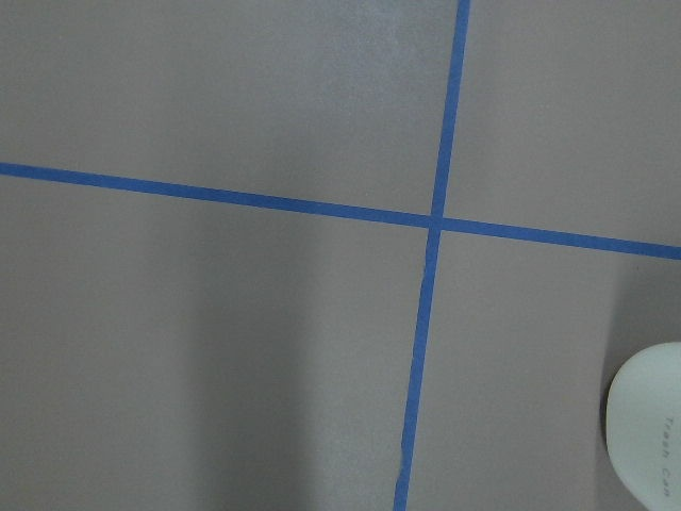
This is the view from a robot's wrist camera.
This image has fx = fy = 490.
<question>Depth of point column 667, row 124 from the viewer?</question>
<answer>39.2 cm</answer>
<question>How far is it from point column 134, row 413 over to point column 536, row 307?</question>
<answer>33.3 cm</answer>
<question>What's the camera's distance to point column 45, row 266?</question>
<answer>39.6 cm</answer>
